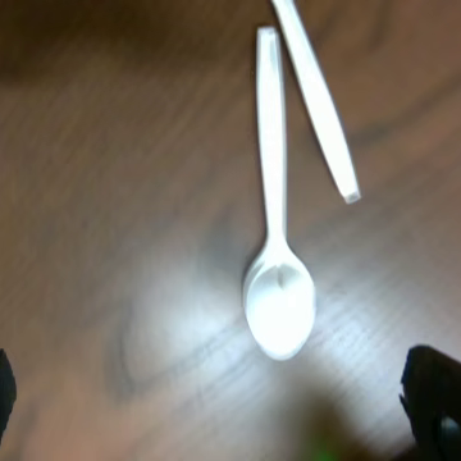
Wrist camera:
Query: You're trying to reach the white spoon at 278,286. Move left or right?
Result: right
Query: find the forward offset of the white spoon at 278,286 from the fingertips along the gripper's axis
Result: 11.8 cm
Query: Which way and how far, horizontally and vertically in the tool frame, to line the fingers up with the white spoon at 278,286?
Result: right by 4.1 cm, down by 4.9 cm
